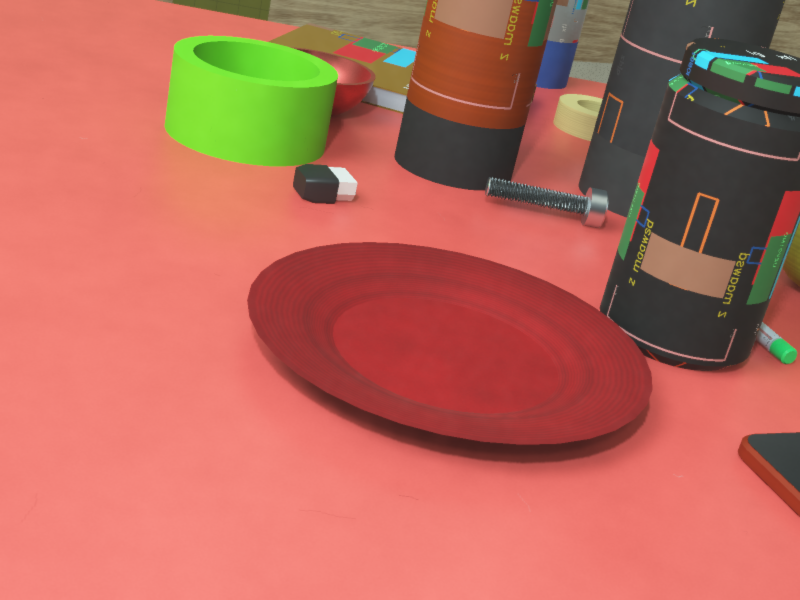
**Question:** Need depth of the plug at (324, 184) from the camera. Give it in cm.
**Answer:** Maybe 63.8 cm.

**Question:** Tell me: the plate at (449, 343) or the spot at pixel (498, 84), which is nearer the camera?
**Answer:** Looks like the plate at (449, 343).

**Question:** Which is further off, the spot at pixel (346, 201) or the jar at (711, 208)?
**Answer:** The spot at pixel (346, 201) is farther.

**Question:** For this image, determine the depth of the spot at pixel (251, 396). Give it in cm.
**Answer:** Roughly 44.9 cm.

